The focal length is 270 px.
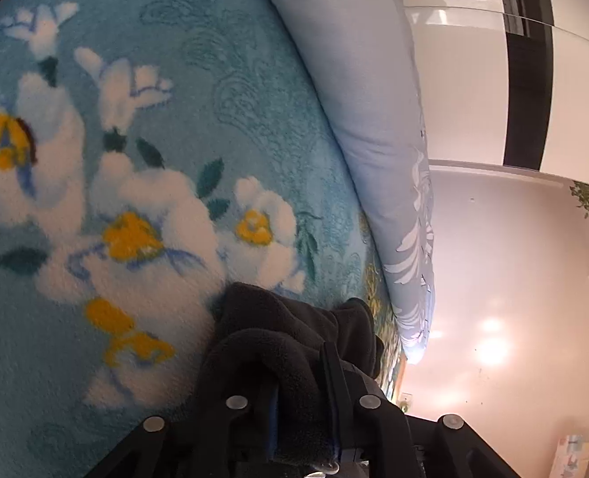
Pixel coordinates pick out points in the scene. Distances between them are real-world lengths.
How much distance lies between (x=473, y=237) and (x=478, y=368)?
4.306 feet

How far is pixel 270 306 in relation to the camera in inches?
4.97

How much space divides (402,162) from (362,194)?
0.192 ft

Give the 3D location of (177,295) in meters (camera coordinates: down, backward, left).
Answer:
(0.023, -0.110, 0.051)

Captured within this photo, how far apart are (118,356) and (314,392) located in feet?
0.249

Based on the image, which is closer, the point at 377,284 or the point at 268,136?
the point at 268,136

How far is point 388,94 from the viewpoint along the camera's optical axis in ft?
0.720

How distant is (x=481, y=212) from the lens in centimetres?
247.6

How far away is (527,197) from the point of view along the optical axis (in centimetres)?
232.4

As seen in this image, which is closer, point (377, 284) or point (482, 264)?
point (377, 284)

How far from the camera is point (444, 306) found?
2.073 metres

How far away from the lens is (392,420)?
59mm

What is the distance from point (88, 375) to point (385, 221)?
0.318 metres

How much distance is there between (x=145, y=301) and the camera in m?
0.096

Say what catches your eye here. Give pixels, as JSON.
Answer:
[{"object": "dark grey fleece garment", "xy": [294, 325]}]

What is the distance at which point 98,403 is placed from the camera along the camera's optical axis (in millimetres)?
69

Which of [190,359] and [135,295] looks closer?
[135,295]

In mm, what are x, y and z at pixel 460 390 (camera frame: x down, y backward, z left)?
(1136, -1589, -1314)
